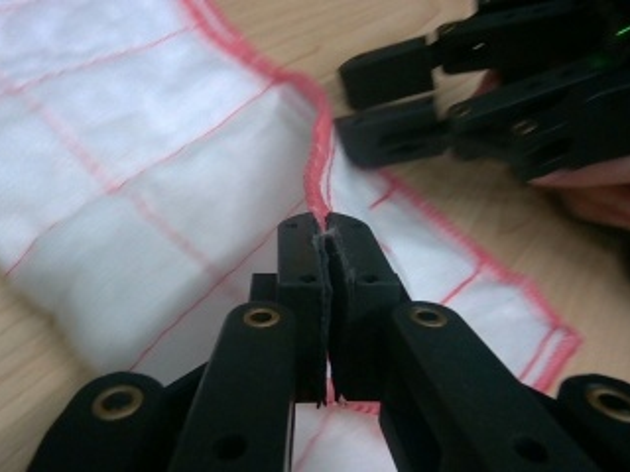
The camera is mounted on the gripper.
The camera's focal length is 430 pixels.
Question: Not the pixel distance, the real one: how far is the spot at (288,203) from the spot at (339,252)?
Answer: roughly 68 mm

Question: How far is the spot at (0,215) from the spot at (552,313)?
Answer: roughly 201 mm

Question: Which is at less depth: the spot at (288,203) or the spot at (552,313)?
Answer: the spot at (288,203)

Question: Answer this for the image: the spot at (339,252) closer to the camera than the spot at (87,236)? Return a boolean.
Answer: true

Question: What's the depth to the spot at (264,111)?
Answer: roughly 178 mm

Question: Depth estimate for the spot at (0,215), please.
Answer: roughly 113 mm

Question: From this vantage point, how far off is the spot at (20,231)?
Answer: roughly 113 mm

